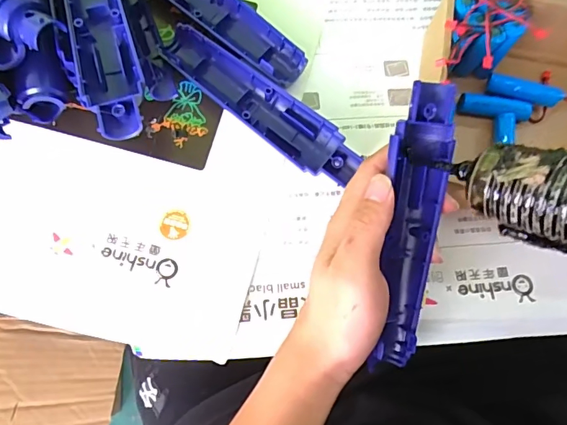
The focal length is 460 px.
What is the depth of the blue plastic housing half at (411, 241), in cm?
26.6
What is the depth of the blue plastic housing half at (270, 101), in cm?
33.4
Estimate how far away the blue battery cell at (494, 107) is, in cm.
34.0
